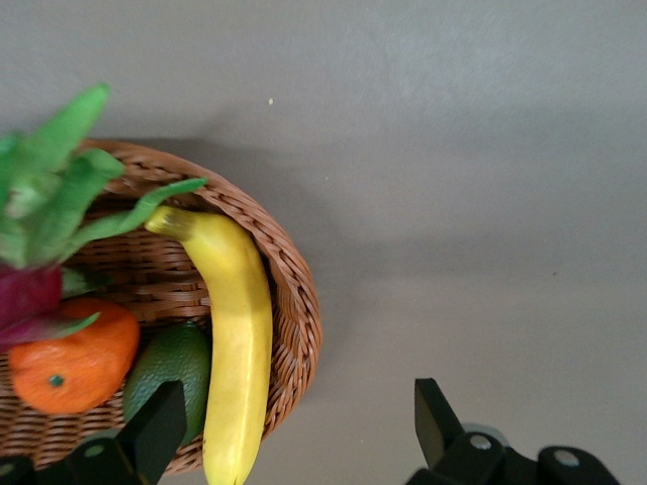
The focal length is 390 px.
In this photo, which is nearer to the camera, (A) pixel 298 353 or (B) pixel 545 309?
(A) pixel 298 353

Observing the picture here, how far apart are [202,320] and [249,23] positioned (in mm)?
214

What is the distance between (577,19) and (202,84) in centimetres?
26.7

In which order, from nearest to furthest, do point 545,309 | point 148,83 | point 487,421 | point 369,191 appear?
point 148,83
point 369,191
point 545,309
point 487,421

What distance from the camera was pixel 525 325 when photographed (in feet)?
1.194

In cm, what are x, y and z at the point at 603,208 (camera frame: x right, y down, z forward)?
(23.6, -3.0, 33.0)

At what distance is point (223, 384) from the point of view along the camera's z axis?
0.260 meters

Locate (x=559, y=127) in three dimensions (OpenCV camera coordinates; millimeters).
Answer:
(181, -90, 301)

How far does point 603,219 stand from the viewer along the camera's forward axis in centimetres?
33.4

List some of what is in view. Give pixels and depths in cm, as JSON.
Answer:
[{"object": "yellow banana", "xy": [238, 333], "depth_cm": 25.4}, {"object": "wicker basket", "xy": [298, 303], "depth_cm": 25.0}]

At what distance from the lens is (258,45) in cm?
25.8

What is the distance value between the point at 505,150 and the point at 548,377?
240 mm

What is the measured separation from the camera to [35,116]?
0.257m

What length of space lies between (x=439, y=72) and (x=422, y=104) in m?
0.024

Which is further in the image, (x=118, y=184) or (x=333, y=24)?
(x=333, y=24)

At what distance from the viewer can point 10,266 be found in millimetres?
199

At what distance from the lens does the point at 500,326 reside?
36.1 centimetres

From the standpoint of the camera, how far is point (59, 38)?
244 millimetres
